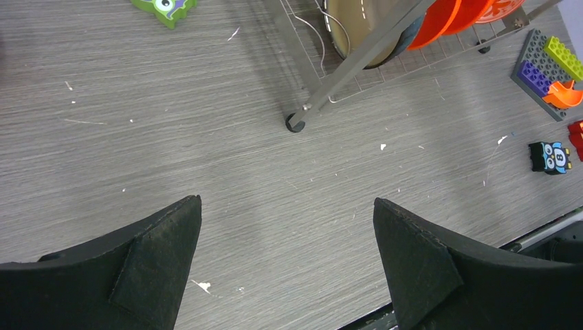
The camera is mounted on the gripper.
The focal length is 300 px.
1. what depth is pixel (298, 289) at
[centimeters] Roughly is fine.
33 cm
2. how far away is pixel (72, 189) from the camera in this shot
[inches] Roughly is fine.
11 in
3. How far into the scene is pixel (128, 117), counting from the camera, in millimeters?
309 mm
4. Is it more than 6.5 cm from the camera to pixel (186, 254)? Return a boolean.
true
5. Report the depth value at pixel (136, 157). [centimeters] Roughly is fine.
31 cm
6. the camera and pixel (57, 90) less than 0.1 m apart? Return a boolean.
false
